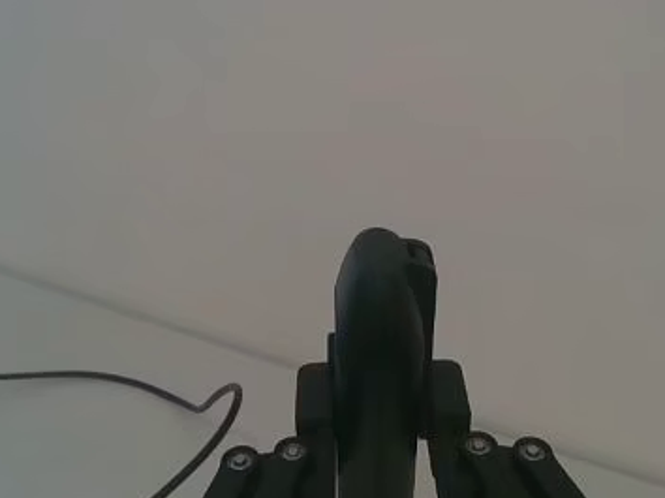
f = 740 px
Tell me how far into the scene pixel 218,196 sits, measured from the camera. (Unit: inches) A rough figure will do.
Estimated at 24 inches.
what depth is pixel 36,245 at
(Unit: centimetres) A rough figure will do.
It's roughly 76 centimetres from the lens.
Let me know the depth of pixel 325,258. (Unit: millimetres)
Pixel 325,258 sits about 566 millimetres away.
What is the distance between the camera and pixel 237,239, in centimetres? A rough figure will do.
Roughly 61 centimetres from the viewpoint.
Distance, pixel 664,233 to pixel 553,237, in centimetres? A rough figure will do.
My estimate is 7 centimetres.
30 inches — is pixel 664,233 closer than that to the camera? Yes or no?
yes
